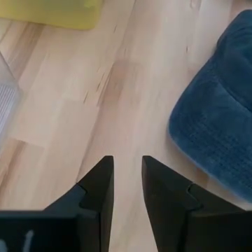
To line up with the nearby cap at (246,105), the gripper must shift right.
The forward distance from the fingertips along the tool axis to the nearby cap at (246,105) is 13 centimetres.
